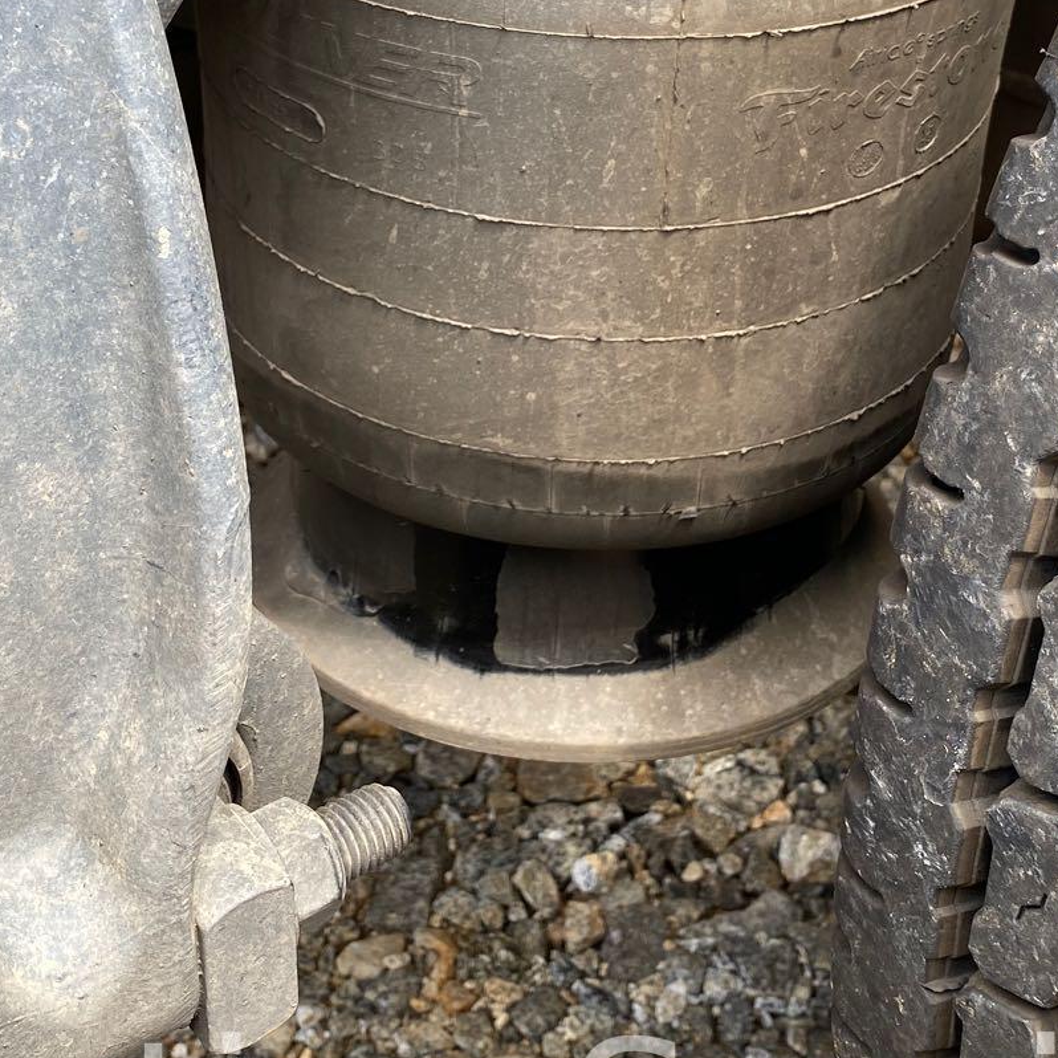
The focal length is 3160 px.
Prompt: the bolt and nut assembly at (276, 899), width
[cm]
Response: About 3.6 cm

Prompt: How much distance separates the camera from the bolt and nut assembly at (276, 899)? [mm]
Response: About 841 mm

